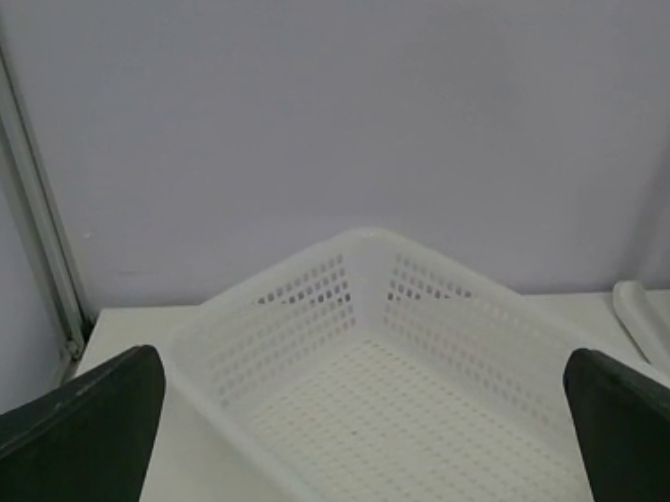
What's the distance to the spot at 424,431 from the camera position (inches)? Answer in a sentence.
In camera coordinates, the spot at 424,431 has a depth of 23.4 inches.
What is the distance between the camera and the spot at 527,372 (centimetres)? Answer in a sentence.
The spot at 527,372 has a depth from the camera of 58.3 centimetres.
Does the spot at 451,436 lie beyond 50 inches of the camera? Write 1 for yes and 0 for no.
0
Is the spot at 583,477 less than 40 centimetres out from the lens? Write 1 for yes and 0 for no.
0
